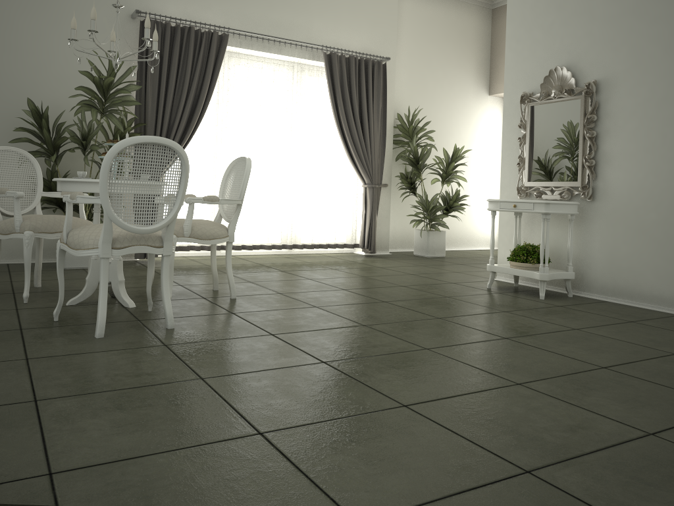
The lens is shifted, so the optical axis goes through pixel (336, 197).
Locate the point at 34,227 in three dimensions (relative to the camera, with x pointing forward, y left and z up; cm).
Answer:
(386, 201, -20)

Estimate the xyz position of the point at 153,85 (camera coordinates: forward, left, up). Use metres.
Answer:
(6.20, 1.95, 1.19)

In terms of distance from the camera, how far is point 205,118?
6638 mm

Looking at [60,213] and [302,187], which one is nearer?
[60,213]

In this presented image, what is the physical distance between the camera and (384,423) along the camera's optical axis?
2004 millimetres

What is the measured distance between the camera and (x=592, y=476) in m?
1.67

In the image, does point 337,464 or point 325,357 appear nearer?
point 337,464

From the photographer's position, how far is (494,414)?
213cm

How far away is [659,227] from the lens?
14.6 ft

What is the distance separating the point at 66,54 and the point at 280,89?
240 centimetres

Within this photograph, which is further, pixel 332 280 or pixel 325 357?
pixel 332 280

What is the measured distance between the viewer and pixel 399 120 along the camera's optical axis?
8177 millimetres

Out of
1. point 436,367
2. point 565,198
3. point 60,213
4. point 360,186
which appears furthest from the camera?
point 360,186

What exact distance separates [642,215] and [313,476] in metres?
3.89

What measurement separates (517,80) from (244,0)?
11.0ft

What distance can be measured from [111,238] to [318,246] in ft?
14.8

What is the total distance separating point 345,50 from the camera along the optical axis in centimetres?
743

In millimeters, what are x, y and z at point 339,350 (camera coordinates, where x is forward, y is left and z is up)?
(2931, -12, -770)

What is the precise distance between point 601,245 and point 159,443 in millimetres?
4135

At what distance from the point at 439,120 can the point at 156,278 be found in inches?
208

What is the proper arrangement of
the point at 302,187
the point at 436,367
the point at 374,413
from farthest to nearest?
the point at 302,187
the point at 436,367
the point at 374,413

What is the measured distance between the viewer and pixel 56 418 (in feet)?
6.41

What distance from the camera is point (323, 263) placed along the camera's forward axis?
6.66 metres
